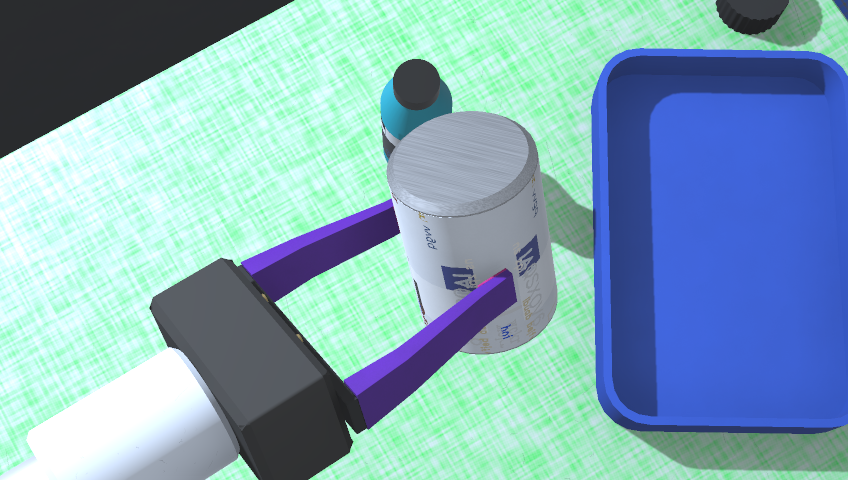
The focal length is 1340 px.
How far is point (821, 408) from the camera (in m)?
0.927
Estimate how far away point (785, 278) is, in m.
0.950
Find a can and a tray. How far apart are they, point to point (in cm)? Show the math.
Can: at (475, 221), depth ≈ 62.5 cm
Tray: at (721, 241), depth ≈ 95.6 cm
Offset across the image ≈ 18.9 cm
Depth offset = 95.6 - 62.5 = 33.1 cm
Total distance = √(offset across the image² + depth offset²) = √(18.9² + 33.1²) = 38.1 cm
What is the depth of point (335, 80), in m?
0.987
